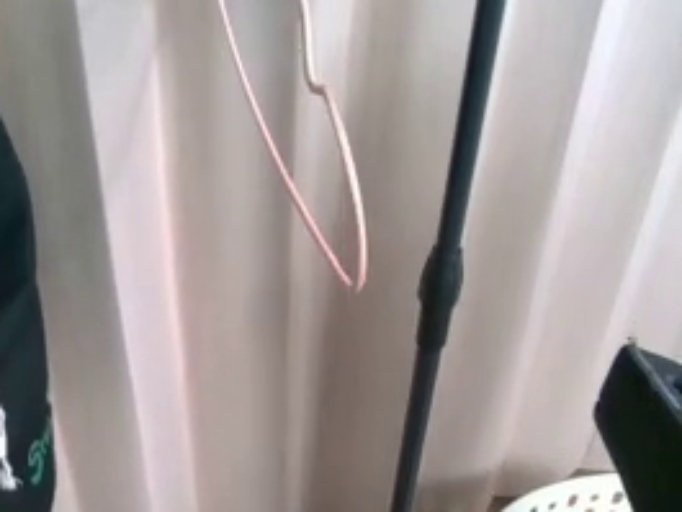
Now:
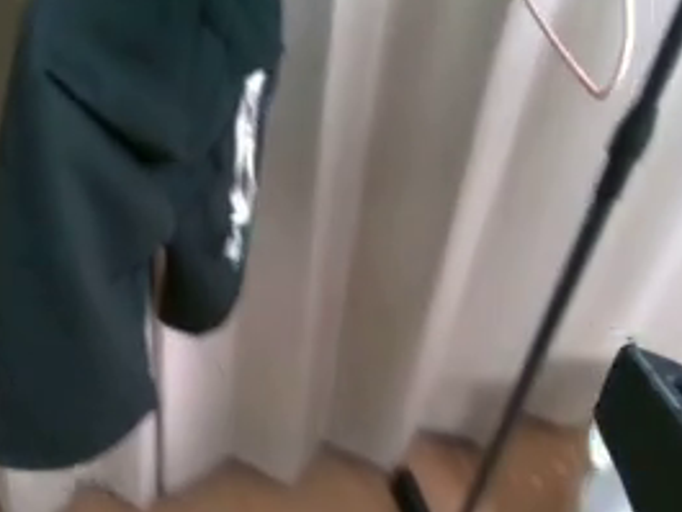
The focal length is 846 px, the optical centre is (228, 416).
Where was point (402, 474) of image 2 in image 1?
out of view
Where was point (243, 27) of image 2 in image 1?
out of view
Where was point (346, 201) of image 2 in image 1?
[165, 370]
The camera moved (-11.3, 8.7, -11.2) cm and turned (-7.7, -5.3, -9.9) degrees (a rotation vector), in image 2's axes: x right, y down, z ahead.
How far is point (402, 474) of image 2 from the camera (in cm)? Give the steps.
Match in image 1: out of view, so can't triangulate
Depth by eye ≈ 147.5 cm
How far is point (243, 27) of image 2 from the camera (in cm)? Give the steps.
Match in image 1: out of view, so can't triangulate
Depth by eye ≈ 54.8 cm
